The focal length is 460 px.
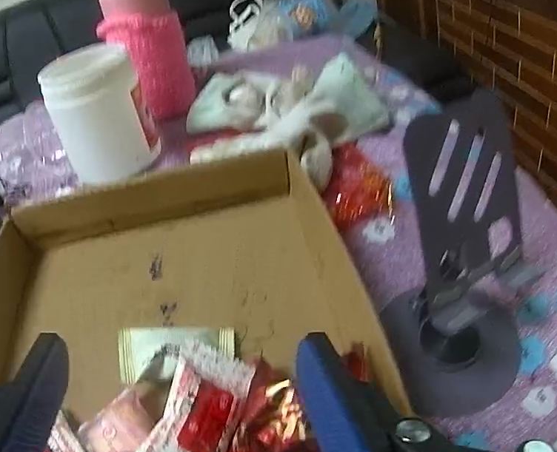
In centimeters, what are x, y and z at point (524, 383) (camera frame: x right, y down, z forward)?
(12.8, 7.7, 19.6)

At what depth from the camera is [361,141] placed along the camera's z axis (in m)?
0.35

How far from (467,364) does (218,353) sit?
12.5cm

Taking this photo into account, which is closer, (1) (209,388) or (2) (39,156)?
(1) (209,388)

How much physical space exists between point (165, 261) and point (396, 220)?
15.0 cm

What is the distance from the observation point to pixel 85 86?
0.32 m

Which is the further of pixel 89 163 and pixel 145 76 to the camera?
pixel 145 76

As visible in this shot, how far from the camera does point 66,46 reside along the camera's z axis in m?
1.19

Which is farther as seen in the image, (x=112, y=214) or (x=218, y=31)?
(x=218, y=31)

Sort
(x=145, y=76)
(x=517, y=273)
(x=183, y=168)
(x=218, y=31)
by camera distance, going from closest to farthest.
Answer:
(x=517, y=273) → (x=183, y=168) → (x=145, y=76) → (x=218, y=31)

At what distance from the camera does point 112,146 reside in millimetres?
359

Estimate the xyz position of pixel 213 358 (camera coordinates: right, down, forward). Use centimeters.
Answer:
(-2.9, 6.2, 20.5)

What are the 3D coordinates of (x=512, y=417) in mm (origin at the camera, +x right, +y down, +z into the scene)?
(116, 89, 184)

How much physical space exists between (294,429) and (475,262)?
9.8 centimetres

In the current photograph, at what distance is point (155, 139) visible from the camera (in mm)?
392

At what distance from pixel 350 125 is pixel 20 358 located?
0.28m

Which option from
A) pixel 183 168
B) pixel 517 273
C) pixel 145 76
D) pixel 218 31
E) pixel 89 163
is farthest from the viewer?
pixel 218 31

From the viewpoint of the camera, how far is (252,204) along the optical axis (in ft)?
1.03

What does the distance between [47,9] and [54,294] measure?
128.5 centimetres

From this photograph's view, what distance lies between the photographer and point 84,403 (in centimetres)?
20.6

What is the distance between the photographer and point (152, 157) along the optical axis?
1.274ft

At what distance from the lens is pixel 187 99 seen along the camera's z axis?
1.494ft

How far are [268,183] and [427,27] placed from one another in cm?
114.5
